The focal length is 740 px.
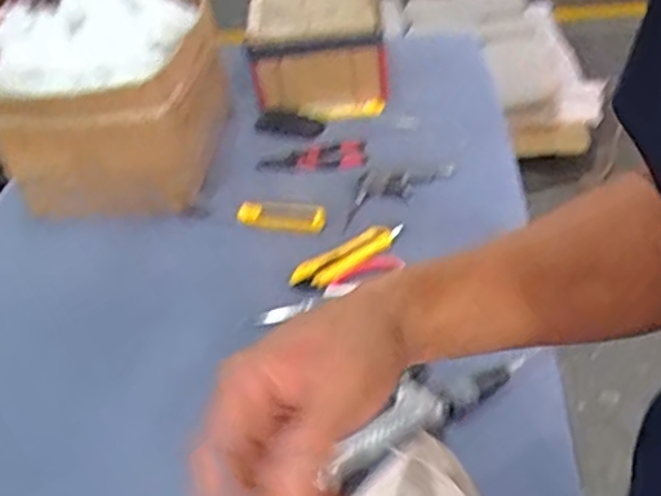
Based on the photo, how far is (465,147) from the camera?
3.344 feet

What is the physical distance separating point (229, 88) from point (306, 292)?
382mm

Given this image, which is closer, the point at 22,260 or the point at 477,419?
the point at 477,419

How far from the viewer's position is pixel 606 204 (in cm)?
41.8

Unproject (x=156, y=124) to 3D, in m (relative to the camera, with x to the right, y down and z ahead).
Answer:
(-0.215, -0.153, 0.920)

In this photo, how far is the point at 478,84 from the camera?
1174 millimetres

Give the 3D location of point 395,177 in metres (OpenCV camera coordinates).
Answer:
(0.089, -0.095, 0.996)

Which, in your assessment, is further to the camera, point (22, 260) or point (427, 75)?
point (427, 75)

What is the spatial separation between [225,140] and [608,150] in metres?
1.518

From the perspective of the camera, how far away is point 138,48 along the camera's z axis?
118.4cm

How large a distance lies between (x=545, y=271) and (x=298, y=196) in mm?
604

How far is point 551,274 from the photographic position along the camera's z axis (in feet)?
1.268

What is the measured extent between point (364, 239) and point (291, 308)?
5.11 inches

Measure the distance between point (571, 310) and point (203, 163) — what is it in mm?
723

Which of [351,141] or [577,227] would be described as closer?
[577,227]

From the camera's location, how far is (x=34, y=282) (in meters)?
0.866

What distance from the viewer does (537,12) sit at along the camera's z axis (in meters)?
2.660

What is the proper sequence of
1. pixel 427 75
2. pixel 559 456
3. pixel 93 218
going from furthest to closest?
1. pixel 427 75
2. pixel 93 218
3. pixel 559 456

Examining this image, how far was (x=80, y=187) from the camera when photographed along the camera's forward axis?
986 millimetres

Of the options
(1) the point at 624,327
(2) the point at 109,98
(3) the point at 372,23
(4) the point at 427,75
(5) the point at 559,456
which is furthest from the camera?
(4) the point at 427,75

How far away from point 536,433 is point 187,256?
46.5cm

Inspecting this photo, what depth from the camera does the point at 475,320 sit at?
371 millimetres

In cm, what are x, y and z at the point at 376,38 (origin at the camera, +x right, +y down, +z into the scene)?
(6.8, -31.2, 109.3)
